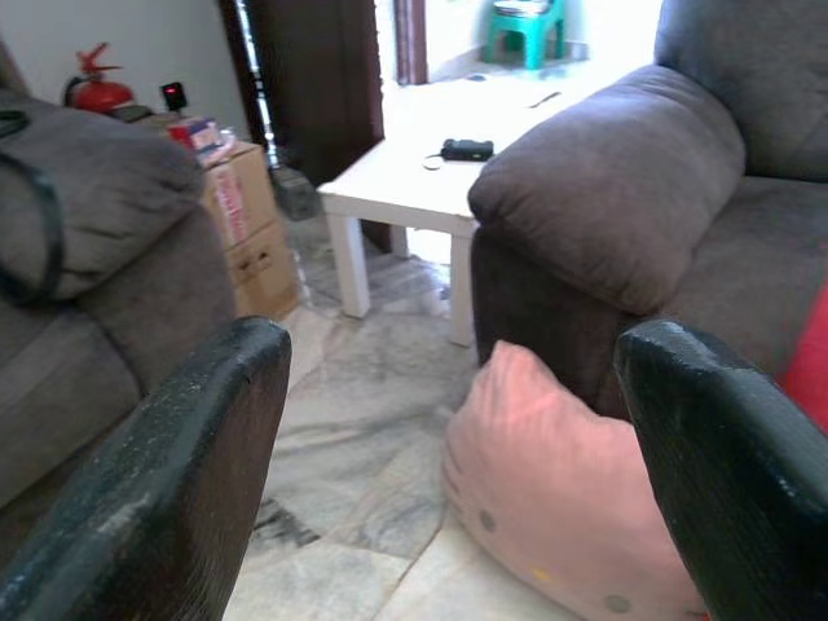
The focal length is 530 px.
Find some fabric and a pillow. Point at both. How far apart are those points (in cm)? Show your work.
Fabric: pixel (611, 193), depth ≈ 57.9 cm
Pillow: pixel (547, 484), depth ≈ 62.3 cm
Difference across the image ≈ 34.2 cm
Depth difference = 62.3 - 57.9 = 4.4 cm
Distance = √(difference across the image² + depth difference²) = √(34.2² + 4.4²) = 34.5 cm
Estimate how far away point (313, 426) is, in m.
0.98
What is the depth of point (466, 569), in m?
0.79
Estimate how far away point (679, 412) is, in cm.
7.7
